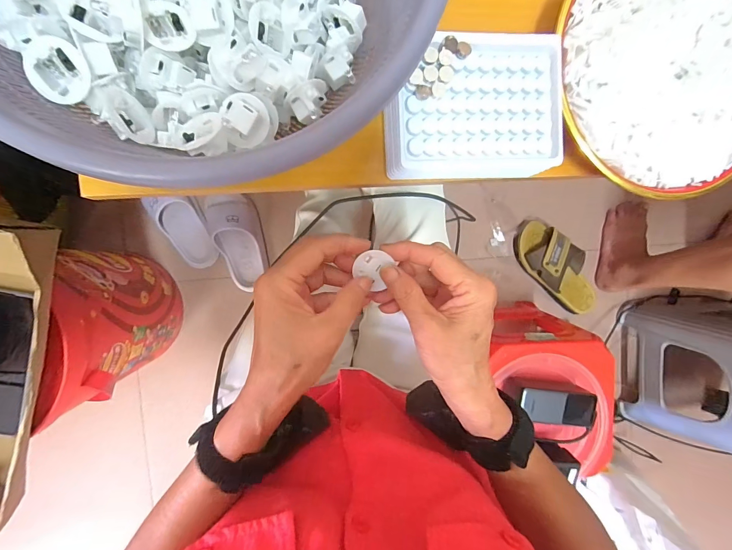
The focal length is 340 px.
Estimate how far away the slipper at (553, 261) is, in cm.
80.5
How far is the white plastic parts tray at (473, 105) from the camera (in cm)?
26.7
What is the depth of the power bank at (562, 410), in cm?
54.9
